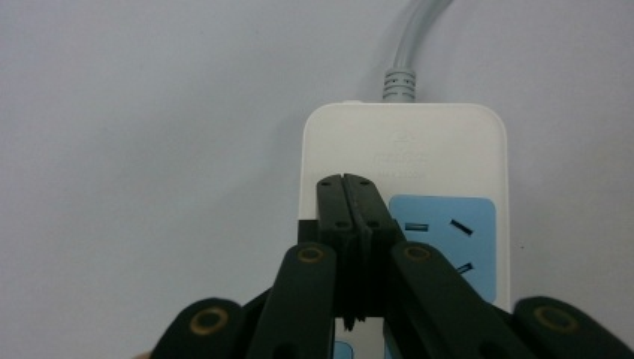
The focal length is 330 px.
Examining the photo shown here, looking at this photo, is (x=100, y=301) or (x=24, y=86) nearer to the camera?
(x=100, y=301)

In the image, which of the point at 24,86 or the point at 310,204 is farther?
the point at 24,86

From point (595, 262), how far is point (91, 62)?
0.253 metres

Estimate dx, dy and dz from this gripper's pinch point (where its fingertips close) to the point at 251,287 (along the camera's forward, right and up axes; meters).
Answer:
(0.029, -0.038, -0.040)

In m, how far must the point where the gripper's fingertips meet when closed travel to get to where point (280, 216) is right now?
0.042

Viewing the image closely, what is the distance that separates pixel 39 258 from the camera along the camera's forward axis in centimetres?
16.0

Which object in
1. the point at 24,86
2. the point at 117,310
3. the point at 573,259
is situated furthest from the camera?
the point at 24,86

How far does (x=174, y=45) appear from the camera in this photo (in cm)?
16.6

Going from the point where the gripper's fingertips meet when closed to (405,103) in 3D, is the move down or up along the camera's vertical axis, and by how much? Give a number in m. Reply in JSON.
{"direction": "up", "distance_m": 0.034}

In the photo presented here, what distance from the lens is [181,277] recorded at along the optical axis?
148mm

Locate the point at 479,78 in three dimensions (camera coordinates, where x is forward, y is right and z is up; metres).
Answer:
(0.142, 0.071, 0.045)

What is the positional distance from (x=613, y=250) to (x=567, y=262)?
0.058 ft

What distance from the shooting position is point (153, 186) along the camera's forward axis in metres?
0.157

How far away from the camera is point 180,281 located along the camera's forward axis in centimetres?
14.8

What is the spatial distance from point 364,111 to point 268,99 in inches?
2.22

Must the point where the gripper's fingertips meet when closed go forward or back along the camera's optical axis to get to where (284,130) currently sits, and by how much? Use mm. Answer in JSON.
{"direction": "forward", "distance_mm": 37}

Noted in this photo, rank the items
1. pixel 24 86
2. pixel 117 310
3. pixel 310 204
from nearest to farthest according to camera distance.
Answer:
pixel 310 204
pixel 117 310
pixel 24 86

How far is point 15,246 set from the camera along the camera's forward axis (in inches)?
6.41

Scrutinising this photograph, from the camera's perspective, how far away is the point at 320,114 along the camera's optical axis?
11.9 centimetres

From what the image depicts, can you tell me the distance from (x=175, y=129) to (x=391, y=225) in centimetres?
12.5

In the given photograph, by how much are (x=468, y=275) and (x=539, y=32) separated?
114mm

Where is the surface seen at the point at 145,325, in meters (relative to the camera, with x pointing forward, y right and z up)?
(0.147, -0.078, -0.067)

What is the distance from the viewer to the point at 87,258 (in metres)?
0.156

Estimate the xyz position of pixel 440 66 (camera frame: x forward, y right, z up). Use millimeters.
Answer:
(145, 55, 51)

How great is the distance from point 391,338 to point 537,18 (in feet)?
0.494

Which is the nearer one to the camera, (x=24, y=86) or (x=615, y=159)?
(x=615, y=159)

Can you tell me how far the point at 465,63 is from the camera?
0.472 ft
